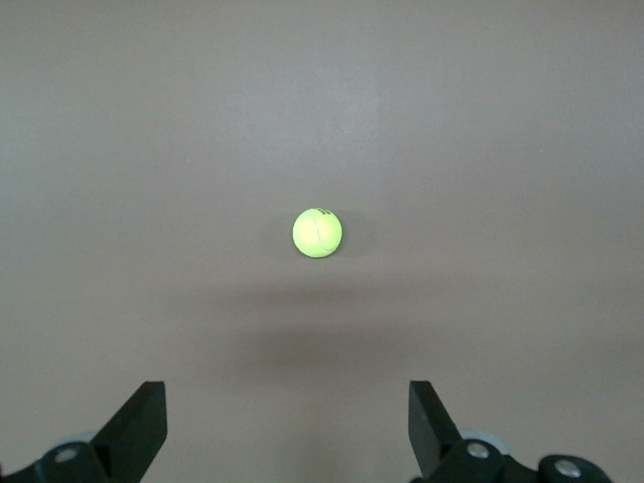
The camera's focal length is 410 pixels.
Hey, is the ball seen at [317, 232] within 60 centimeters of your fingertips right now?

Yes

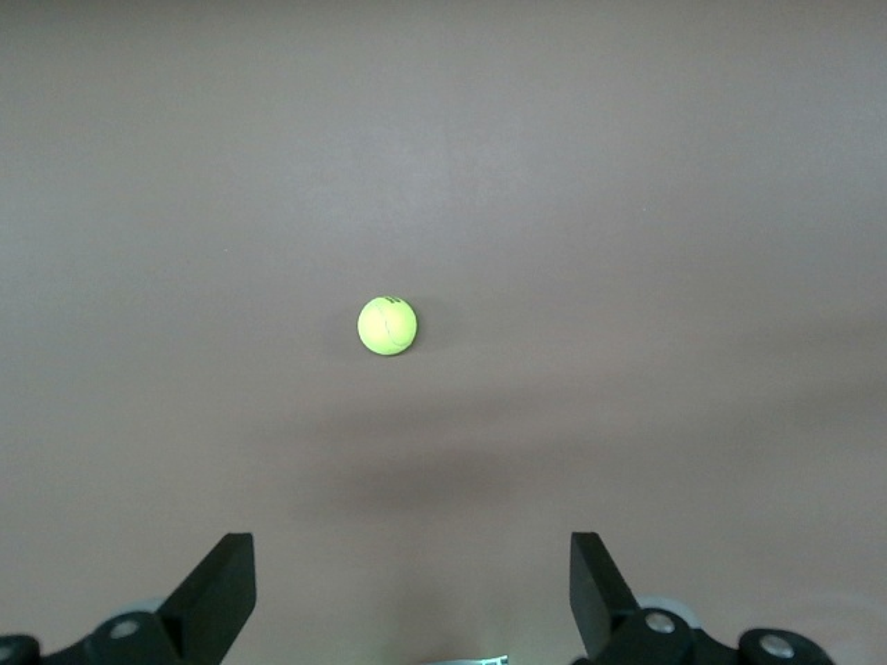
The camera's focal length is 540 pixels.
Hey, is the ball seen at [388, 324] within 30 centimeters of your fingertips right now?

No

